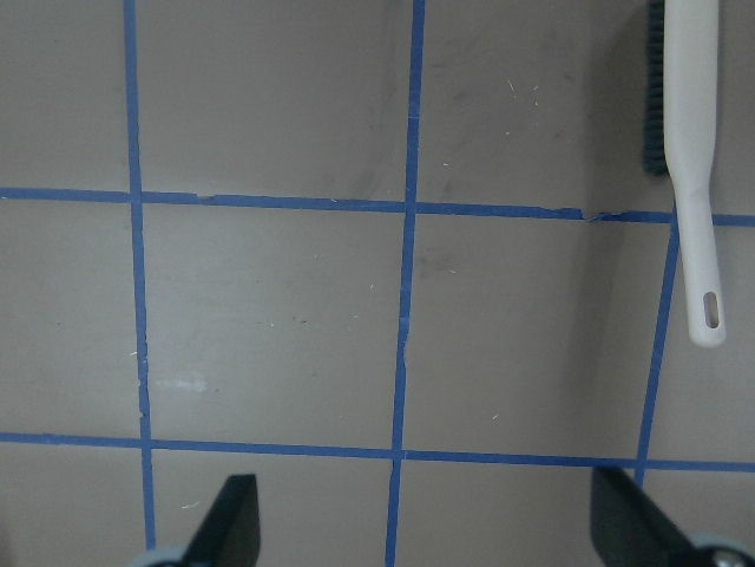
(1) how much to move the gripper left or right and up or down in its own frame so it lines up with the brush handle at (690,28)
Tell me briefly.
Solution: You'd move 8.5 inches to the right and 8.7 inches up.
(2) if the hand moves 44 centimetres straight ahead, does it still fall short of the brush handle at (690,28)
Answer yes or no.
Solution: No
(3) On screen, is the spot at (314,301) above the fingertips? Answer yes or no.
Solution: Yes.
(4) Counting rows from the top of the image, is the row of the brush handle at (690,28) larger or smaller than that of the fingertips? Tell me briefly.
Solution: The row number is smaller for the brush handle at (690,28).
